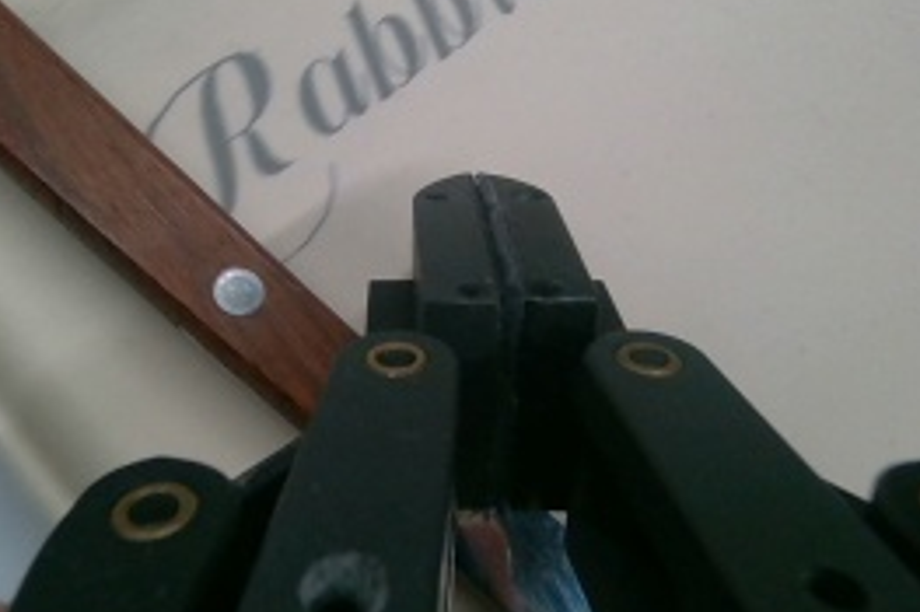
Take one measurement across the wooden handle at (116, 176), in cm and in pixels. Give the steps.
Real size ~ 1.5 cm
Edges: (71, 227), (149, 142)
Size in pixels = sqrt((149 - 71)**2 + (227 - 142)**2) = 115 px
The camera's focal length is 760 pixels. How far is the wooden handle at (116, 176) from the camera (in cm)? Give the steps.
Depth = focal length * real size / size in pixels = 760 * 1.5 / 115 = 9.9 cm
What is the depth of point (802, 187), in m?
0.134
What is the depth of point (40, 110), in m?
0.101
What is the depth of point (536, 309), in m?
0.079
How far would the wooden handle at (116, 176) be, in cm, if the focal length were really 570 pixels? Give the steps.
Depth = focal length * real size / size in pixels = 570 * 1.5 / 115 = 7.4 cm
